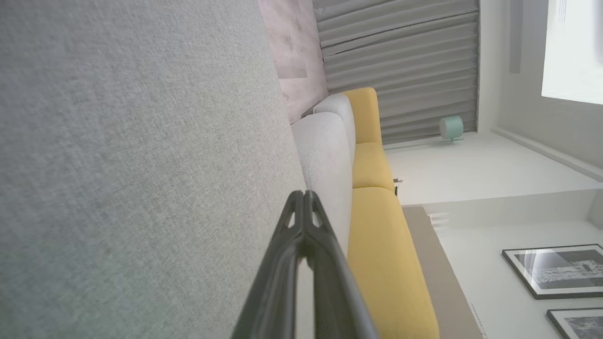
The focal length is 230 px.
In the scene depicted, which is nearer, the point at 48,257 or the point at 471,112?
the point at 48,257

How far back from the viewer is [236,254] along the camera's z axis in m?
0.188

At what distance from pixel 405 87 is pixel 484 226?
219.7 centimetres

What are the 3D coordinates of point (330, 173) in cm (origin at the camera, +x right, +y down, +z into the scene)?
(9.8, -2.1, 77.6)

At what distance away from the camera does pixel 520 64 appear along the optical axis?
2.560 meters

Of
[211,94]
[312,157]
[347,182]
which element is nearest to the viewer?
[211,94]

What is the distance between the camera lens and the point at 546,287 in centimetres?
126.8

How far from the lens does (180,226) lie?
5.56 inches

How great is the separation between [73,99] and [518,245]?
2.339 metres

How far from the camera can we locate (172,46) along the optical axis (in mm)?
153

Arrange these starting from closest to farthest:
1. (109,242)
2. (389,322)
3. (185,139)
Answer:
(109,242) < (185,139) < (389,322)

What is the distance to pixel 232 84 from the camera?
218mm

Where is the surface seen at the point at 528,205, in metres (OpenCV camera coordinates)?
(1.769, 0.202, 1.715)

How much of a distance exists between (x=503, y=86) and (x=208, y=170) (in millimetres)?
4075

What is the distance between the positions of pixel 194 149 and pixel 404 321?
35.22 inches

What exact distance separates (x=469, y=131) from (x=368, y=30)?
6.752 feet

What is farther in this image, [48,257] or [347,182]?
[347,182]

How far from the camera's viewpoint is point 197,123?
0.544 ft

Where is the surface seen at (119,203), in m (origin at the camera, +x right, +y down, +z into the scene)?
(-0.089, 0.012, 0.110)

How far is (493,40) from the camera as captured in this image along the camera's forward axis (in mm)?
2767

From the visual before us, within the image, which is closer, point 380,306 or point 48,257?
point 48,257

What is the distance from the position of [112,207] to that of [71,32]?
0.082 meters

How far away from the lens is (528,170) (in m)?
2.008
